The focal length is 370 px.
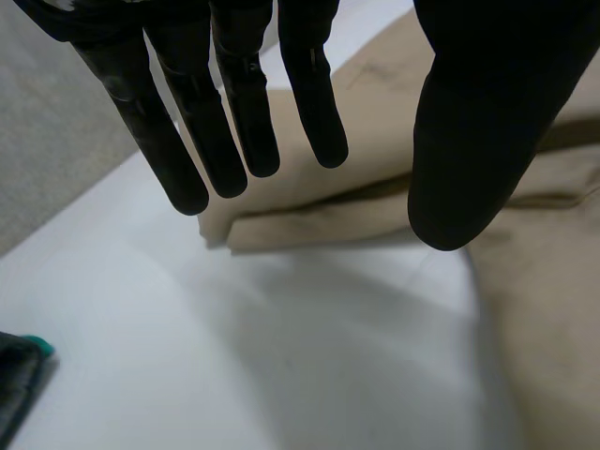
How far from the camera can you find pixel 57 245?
434mm

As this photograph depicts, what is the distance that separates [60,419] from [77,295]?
127 mm

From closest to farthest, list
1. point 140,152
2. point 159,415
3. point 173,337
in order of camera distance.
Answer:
1. point 159,415
2. point 173,337
3. point 140,152

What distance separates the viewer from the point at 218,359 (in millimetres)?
194

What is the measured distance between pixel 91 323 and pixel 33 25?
44.2 cm

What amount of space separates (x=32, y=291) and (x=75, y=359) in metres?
0.172

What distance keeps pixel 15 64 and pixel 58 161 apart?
13.1 cm

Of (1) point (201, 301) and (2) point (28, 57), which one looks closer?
(1) point (201, 301)

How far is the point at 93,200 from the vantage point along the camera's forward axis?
0.504 m

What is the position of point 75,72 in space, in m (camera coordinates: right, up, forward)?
(-0.319, 0.220, 0.516)

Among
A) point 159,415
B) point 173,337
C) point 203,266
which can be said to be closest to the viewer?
point 159,415

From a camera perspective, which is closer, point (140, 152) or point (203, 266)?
point (203, 266)

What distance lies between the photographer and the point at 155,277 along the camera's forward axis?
27.3 cm

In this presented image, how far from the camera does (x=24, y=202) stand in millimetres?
517

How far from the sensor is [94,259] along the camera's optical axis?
35.0cm

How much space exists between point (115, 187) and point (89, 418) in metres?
0.364

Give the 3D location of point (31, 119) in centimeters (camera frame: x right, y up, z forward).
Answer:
(-36.9, 14.9, 49.9)

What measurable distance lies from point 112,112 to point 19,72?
0.387 ft

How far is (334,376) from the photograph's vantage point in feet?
0.550

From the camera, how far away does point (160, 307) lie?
0.244 m

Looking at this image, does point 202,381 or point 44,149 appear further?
point 44,149

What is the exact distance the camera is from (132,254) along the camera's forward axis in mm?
317

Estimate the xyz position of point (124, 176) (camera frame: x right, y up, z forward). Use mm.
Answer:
(-247, 72, 512)
